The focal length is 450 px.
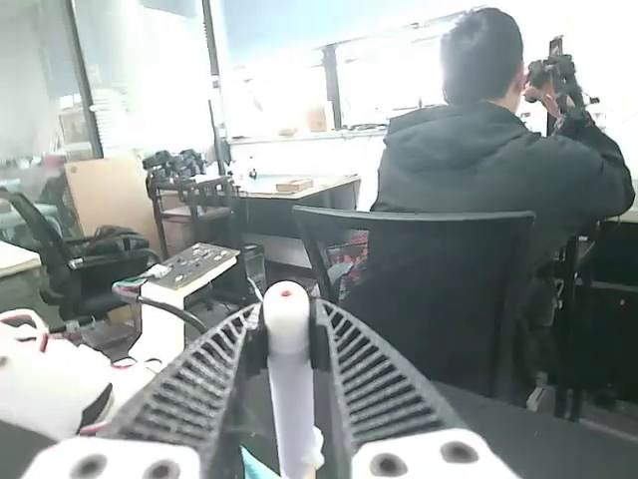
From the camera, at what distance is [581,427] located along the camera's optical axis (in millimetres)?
462

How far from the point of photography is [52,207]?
2.690 metres

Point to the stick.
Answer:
(288, 398)

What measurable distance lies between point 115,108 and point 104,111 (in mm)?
67

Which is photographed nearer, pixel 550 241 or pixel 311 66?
pixel 550 241

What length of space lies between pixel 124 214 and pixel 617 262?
6.707ft

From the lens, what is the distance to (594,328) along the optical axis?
1.228m

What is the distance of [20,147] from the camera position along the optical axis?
2.609 m

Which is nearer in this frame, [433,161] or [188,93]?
[433,161]

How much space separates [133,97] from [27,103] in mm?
578

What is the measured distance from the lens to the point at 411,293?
2.705 ft

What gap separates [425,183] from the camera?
0.847 meters

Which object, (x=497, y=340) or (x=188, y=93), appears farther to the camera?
(x=188, y=93)

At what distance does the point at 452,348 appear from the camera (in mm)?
826

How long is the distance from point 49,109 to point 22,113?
14.1cm

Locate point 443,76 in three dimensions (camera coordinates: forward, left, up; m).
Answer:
(0.875, -0.251, 0.305)

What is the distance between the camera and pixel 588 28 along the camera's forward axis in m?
1.649

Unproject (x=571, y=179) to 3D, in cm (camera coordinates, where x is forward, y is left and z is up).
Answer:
(73.4, -41.8, 8.9)
